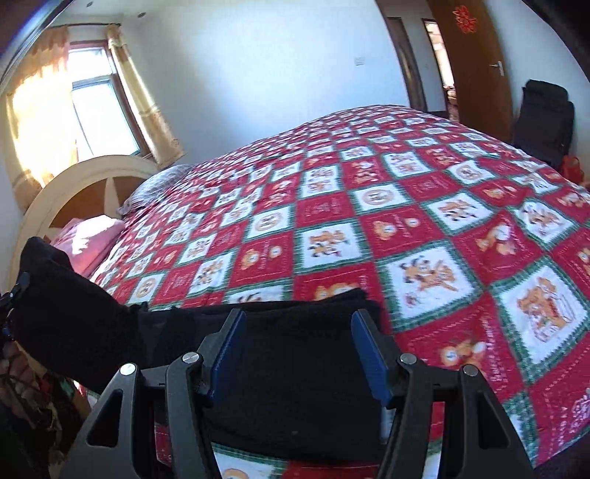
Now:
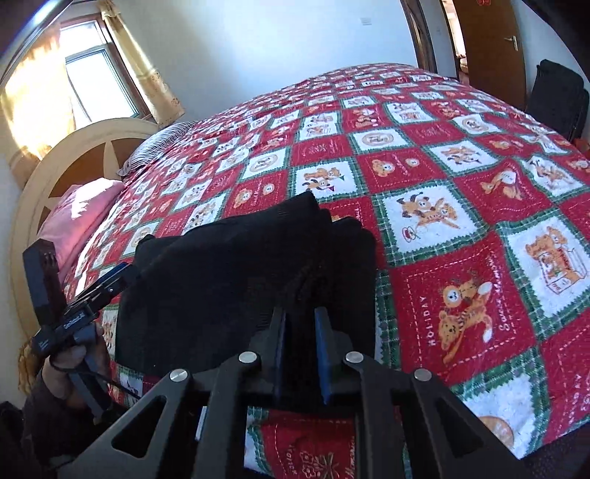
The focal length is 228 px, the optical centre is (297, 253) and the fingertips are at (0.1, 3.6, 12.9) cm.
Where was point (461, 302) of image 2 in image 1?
[459, 360]
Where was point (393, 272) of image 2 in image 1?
[398, 337]
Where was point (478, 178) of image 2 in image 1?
[474, 235]
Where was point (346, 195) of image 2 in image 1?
[352, 261]
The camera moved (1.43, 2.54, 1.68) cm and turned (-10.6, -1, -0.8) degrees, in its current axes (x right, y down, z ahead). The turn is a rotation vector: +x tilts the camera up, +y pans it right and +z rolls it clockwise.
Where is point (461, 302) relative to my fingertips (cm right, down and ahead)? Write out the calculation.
Same point in image 1: (459, 360)
Lens distortion: too large to triangulate
Depth by eye ≈ 11.6 cm
Right of the camera ≈ 10.6 cm
Down from the camera ≈ 3.1 cm
From the fingertips = (right, down, depth) - fingertips = (10.6, 3.1, 11.6) - (0.1, 3.6, 12.9) = (10.5, -0.5, -1.3) cm
Between the fingers? no
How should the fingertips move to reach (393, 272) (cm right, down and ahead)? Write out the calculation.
Same point in image 1: (398, 337)
Lens distortion: too large to triangulate
Depth by eye ≈ 15.8 cm
Right of the camera ≈ 7.1 cm
Down from the camera ≈ 1.4 cm
From the fingertips = (right, down, depth) - fingertips = (7.1, 1.4, 15.8) - (0.1, 3.6, 12.9) = (7.0, -2.2, 2.9) cm
Between the fingers? no
